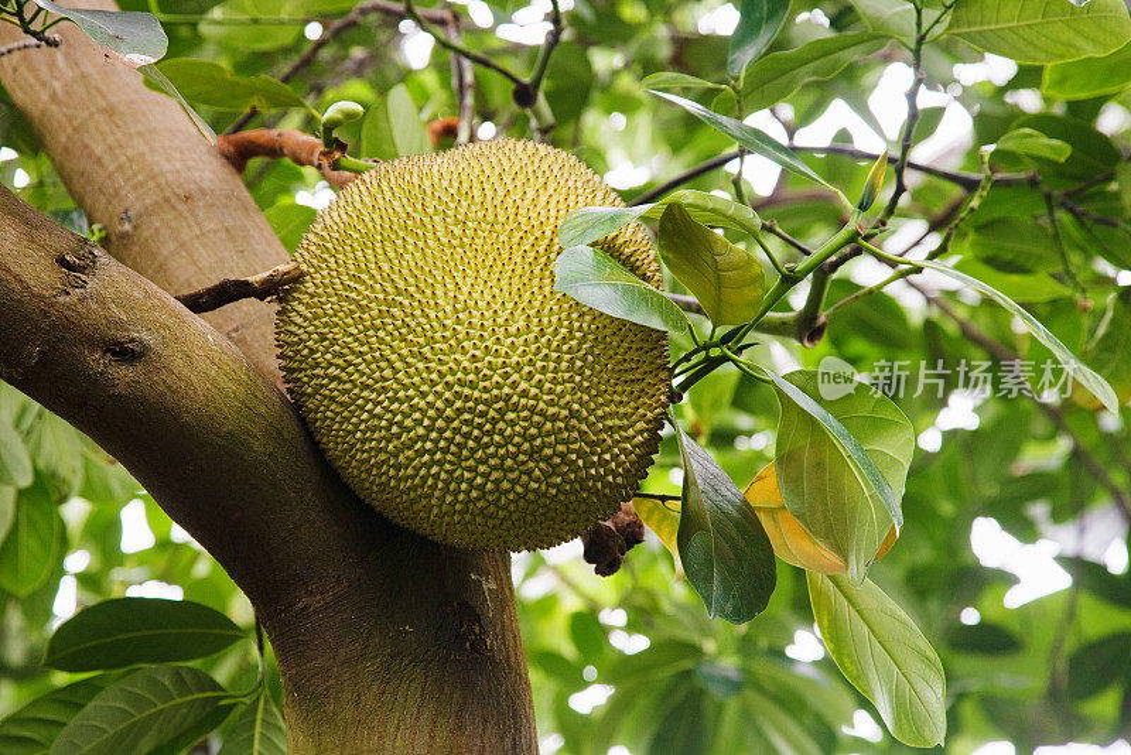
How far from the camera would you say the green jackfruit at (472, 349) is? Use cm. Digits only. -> 84.2
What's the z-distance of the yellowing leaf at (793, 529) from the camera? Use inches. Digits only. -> 37.0
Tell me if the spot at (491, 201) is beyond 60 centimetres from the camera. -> Yes
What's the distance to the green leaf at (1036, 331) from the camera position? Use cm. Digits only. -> 80.1
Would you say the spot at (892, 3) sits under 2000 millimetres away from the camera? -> Yes
